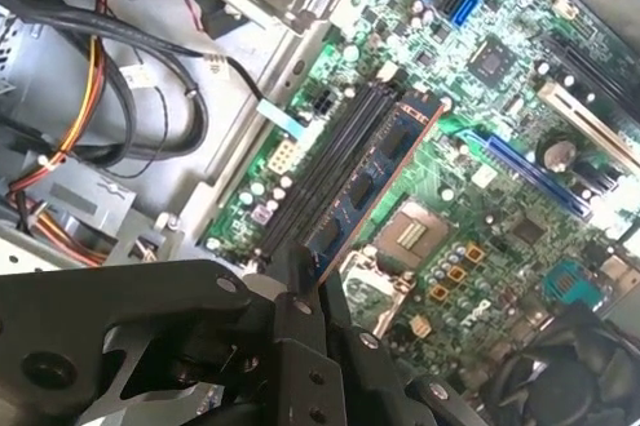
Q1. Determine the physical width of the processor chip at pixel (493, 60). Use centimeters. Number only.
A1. 2.2

